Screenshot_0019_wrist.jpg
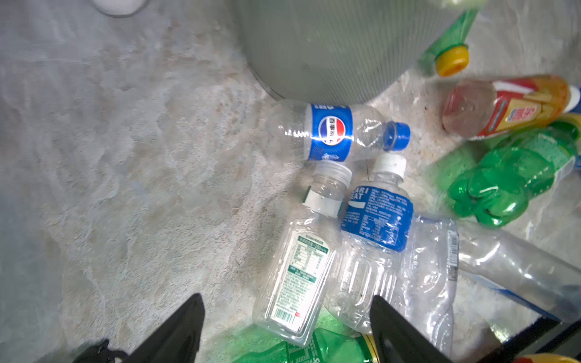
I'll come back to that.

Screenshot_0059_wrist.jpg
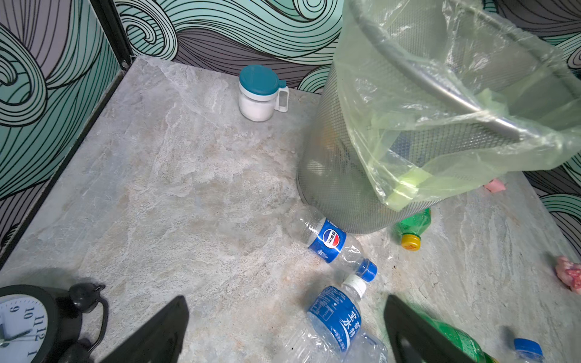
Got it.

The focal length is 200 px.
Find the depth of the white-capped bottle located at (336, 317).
Roughly 26.3 centimeters.
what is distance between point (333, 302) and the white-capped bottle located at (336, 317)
Roughly 1.7 centimeters.
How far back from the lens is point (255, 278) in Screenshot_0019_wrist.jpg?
Roughly 23.8 centimeters.
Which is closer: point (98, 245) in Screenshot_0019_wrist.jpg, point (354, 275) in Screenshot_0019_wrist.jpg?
Point (354, 275) in Screenshot_0019_wrist.jpg.
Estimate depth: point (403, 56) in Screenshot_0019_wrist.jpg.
Roughly 16.6 centimeters.
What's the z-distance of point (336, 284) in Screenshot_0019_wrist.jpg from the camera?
Roughly 19.5 centimeters.
